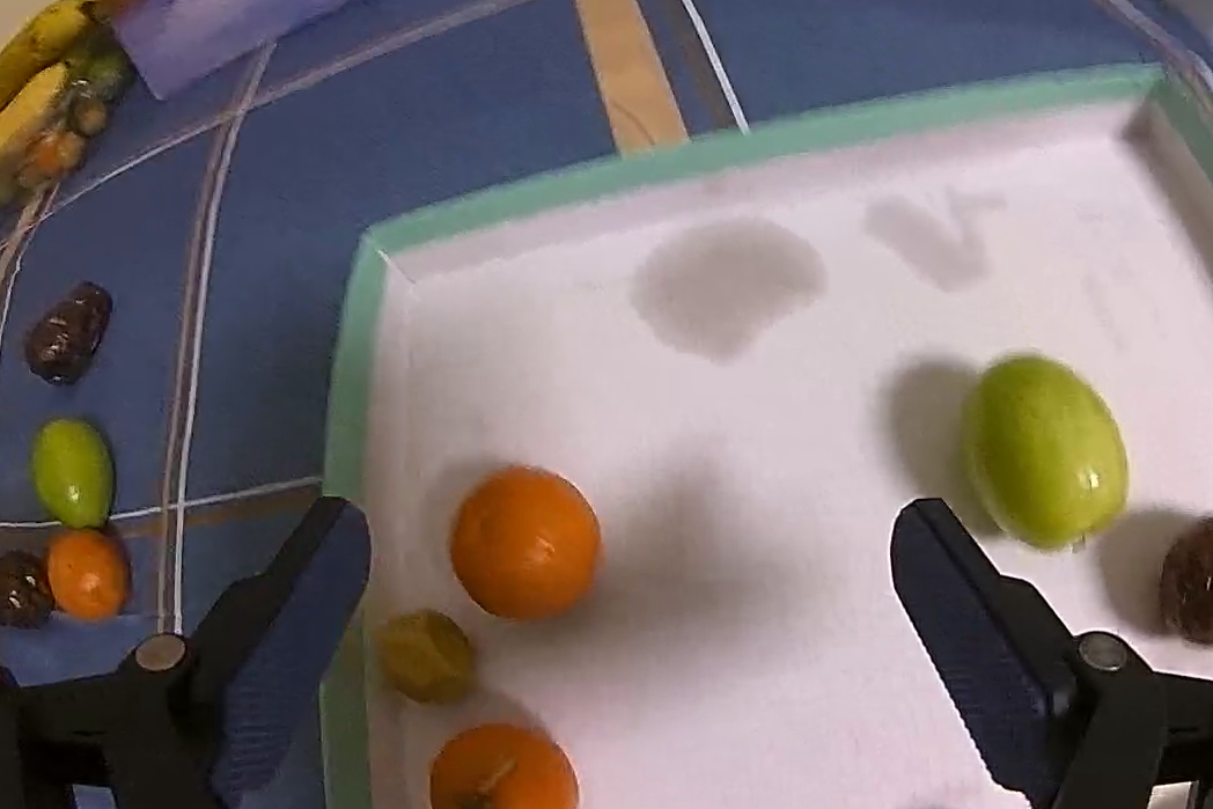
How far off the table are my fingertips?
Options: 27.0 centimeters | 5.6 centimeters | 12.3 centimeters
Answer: 5.6 centimeters
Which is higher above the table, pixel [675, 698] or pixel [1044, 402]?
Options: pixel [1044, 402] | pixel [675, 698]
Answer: pixel [1044, 402]
